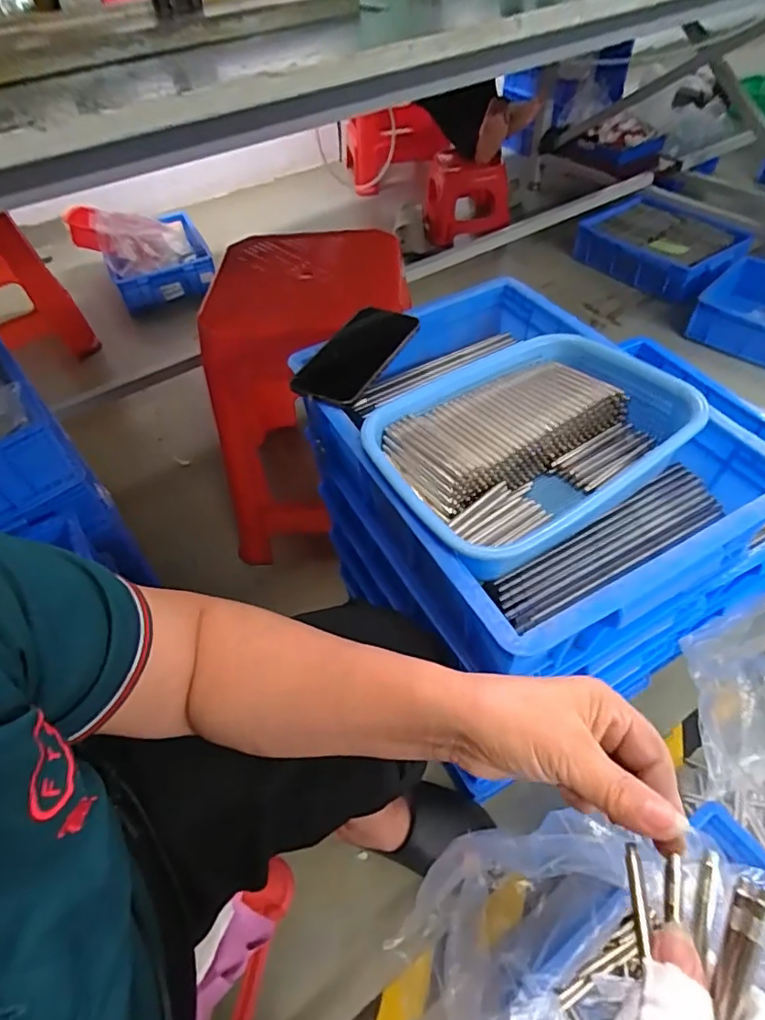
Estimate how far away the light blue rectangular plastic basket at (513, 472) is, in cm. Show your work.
Edges: (441, 542), (683, 381)
True size ~ 28.0 cm
Apparent size = sqrt((683 - 441)**2 + (542 - 381)**2) = 291 px
Focal length ~ 530 px
Distance = focal length * true size / apparent size = 530 * 28.0 / 291 = 51.0 cm
